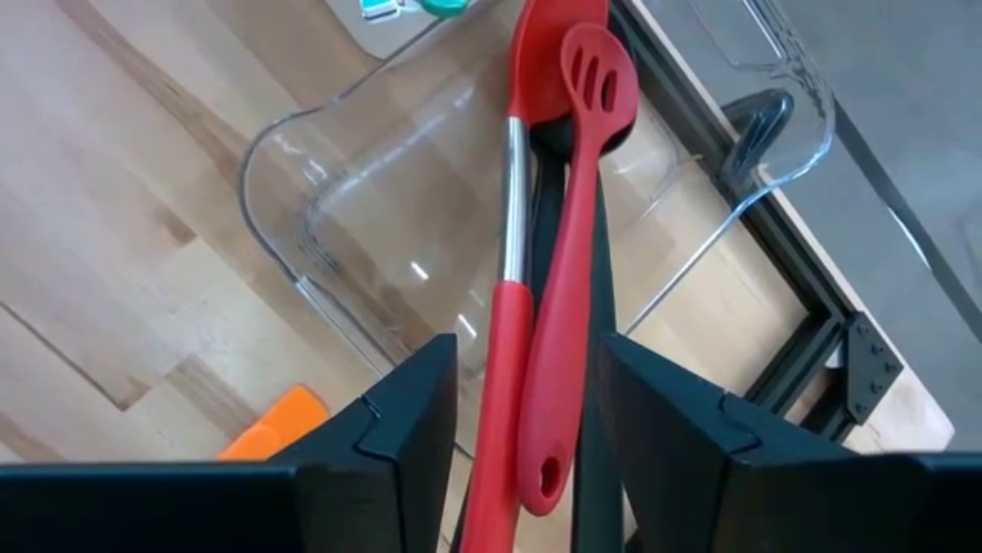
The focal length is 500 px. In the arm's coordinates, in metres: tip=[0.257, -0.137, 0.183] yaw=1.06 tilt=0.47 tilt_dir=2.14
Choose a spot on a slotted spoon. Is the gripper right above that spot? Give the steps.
Slotted spoon: pixel (576, 277)
Where the gripper would land: (429, 320)
Offset right in the picture ≈ 0.052 m
Offset up in the picture ≈ 0.022 m
Picture right, in the arm's axes = (cos(yaw), sin(yaw)) = (cos(1.06), sin(1.06)) = (0.489, 0.872)
Picture up, in the arm's axes = (-sin(yaw), cos(yaw)) = (-0.872, 0.489)
Move = offset right × picture right + offset up × picture up = 0.052 × (0.489, 0.872) + 0.022 × (-0.872, 0.489) = (0.006, 0.056) m
New position = tip + move = (0.257, -0.137) + (0.006, 0.056) = (0.263, -0.081) m
Distance to move = √(0.006² + 0.056²) = 0.056 m
Lined up (within 0.02 m)? 0.056 ≥ 0.02, so no
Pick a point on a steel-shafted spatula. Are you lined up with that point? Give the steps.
Steel-shafted spatula: pixel (514, 292)
Where the gripper would land: (429, 320)
Offset right in the picture ≈ 0.022 m
Offset up in the picture ≈ 0.016 m
Picture right, in the arm's axes = (cos(yaw), sin(yaw)) = (cos(1.06), sin(1.06)) = (0.489, 0.872)
Picture up, in the arm's axes = (-sin(yaw), cos(yaw)) = (-0.872, 0.489)
Move = offset right × picture right + offset up × picture up = 0.022 × (0.489, 0.872) + 0.016 × (-0.872, 0.489) = (-0.003, 0.027) m
New position = tip + move = (0.257, -0.137) + (-0.003, 0.027) = (0.254, -0.110) m
Distance to move = √((-0.003)² + 0.027²) = 0.027 m
Lined up (within 0.02 m)? 0.027 ≥ 0.02, so no
